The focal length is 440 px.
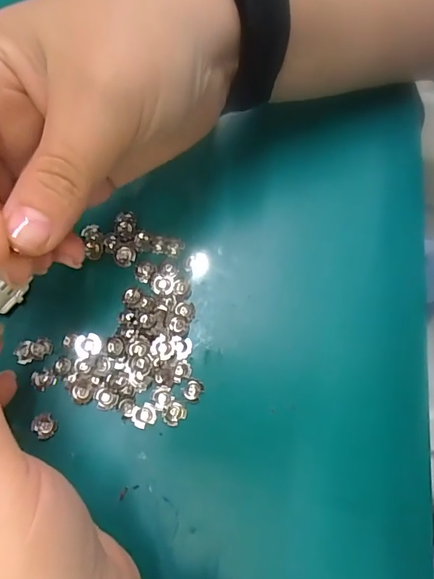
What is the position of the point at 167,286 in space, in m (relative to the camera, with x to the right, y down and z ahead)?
(-0.024, -0.001, 0.214)

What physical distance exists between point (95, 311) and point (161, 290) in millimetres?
35

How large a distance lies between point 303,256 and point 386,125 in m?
0.094

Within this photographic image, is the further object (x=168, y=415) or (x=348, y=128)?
(x=348, y=128)

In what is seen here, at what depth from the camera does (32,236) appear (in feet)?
0.447

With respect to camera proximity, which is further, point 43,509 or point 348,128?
point 348,128

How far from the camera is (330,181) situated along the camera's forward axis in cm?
27.5

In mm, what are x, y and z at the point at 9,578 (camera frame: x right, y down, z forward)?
(-47, 66, 100)

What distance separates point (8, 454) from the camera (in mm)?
113

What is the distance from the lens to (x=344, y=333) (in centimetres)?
30.7

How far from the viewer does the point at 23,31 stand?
0.442 feet

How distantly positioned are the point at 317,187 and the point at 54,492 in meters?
0.225

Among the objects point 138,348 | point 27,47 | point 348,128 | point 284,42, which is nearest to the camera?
point 27,47

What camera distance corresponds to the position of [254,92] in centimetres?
19.0

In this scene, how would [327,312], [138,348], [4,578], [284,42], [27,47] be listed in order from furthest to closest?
[327,312] → [138,348] → [284,42] → [27,47] → [4,578]

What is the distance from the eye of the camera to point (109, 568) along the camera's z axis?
0.127 metres

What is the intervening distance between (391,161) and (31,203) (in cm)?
22.4

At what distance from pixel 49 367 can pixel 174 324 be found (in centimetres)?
6.1

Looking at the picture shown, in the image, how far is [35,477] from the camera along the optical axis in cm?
11.3

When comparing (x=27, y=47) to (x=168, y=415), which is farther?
(x=168, y=415)

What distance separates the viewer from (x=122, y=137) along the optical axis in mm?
140

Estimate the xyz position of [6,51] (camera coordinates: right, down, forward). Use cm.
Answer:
(-6.4, -7.2, 13.4)
